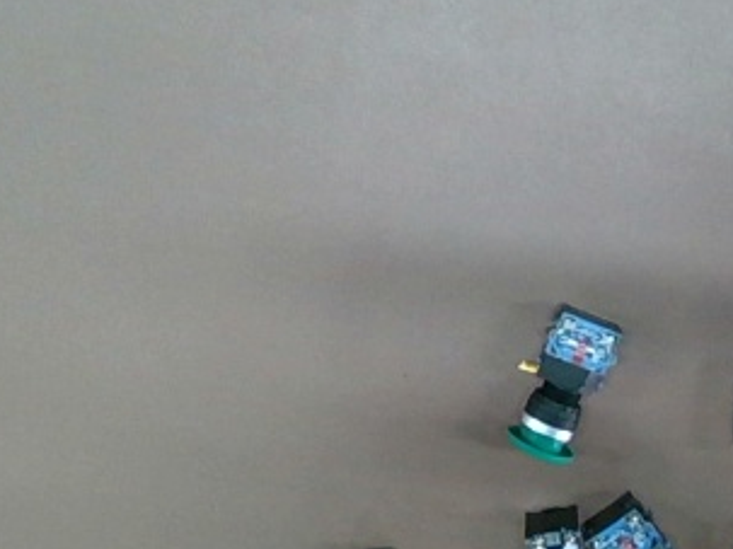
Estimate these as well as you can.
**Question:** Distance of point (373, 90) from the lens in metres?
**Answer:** 0.49 metres.

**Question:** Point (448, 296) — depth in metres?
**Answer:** 0.50 metres.

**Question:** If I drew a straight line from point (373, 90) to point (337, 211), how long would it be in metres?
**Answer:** 0.07 metres.

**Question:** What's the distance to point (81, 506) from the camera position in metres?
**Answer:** 0.56 metres.

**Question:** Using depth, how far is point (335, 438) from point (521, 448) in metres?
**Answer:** 0.10 metres.

